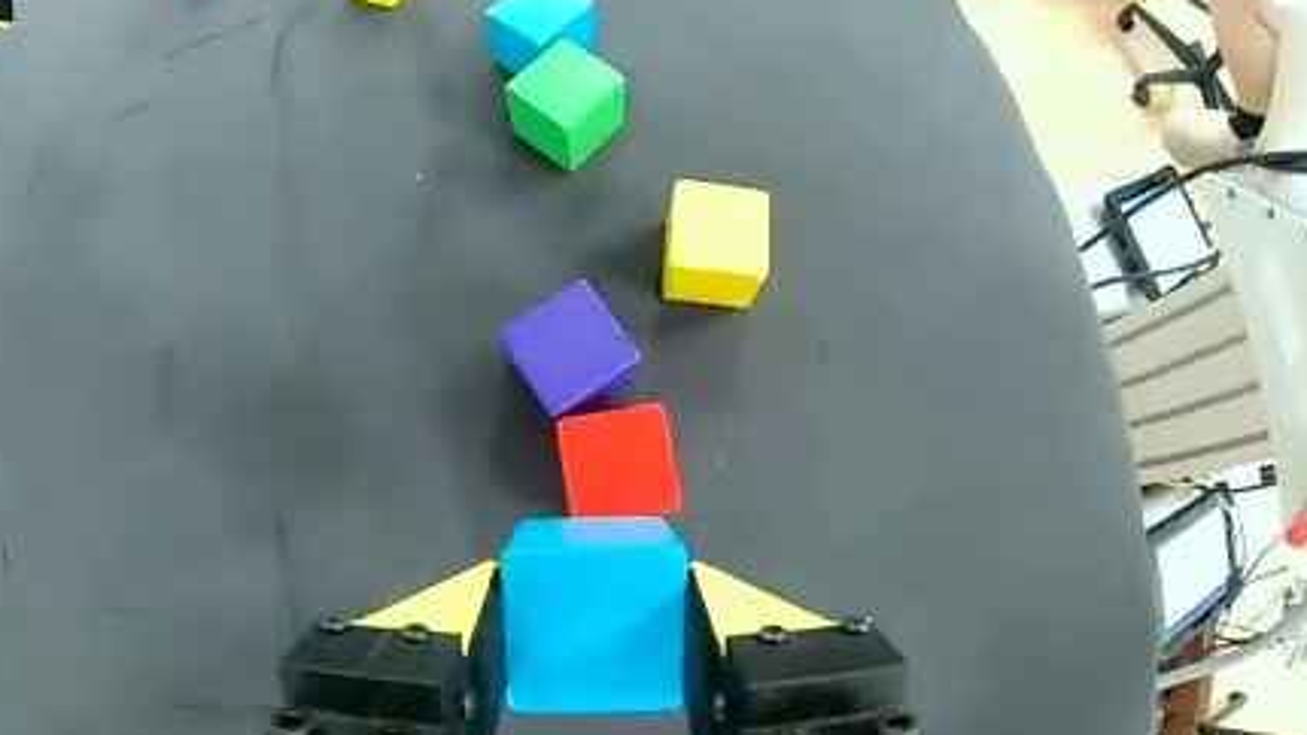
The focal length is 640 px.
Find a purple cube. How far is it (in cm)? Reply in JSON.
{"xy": [569, 347], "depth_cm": 18.0}
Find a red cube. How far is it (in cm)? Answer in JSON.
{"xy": [618, 463], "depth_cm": 17.0}
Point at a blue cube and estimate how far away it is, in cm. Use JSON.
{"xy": [594, 611], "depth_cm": 9.8}
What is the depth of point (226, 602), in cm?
18.4
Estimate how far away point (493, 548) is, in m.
0.192
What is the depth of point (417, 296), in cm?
21.8
